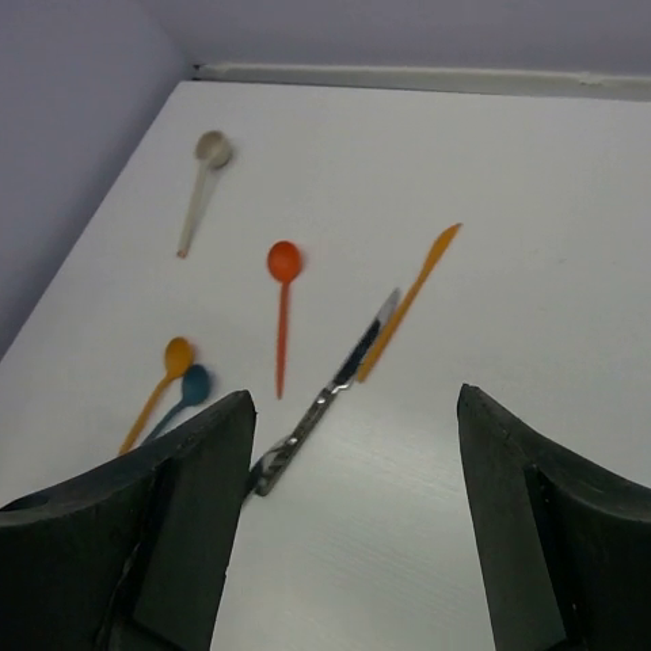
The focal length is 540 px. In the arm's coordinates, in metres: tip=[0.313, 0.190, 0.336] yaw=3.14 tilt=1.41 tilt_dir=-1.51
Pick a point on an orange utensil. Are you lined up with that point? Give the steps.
Orange utensil: pixel (445, 238)
Spot straight below the gripper: (511, 546)
Gap right in the picture ≈ -0.025 m
Gap up in the picture ≈ 0.287 m
Picture right, in the arm's axes = (cos(yaw), sin(yaw)) = (cos(3.14), sin(3.14)) = (-1.000, 0.002)
Picture up, in the arm's axes = (-sin(yaw), cos(yaw)) = (-0.002, -1.000)
Move = gap right × picture right + gap up × picture up = -0.025 × (-1.000, 0.002) + 0.287 × (-0.002, -1.000) = (0.024, -0.287) m
New position = tip + move = (0.313, 0.190) + (0.024, -0.287) = (0.337, -0.097) m
Length of the move = √(0.024² + (-0.287)²) = 0.288 m
Lined up (within 0.02 m)? 0.288 ≥ 0.02, so no
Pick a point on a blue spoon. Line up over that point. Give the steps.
Blue spoon: pixel (195, 380)
Spot straight below the gripper: (511, 546)
Gap right in the picture ≈ -0.299 m
Gap up in the picture ≈ 0.176 m
Picture right, in the arm's axes = (cos(yaw), sin(yaw)) = (cos(3.14), sin(3.14)) = (-1.000, 0.002)
Picture up, in the arm's axes = (-sin(yaw), cos(yaw)) = (-0.002, -1.000)
Move = gap right × picture right + gap up × picture up = -0.299 × (-1.000, 0.002) + 0.176 × (-0.002, -1.000) = (0.299, -0.177) m
New position = tip + move = (0.313, 0.190) + (0.299, -0.177) = (0.612, 0.013) m
Length of the move = √(0.299² + (-0.177)²) = 0.347 m
Lined up already (within 0.02 m)? 0.347 ≥ 0.02, so no
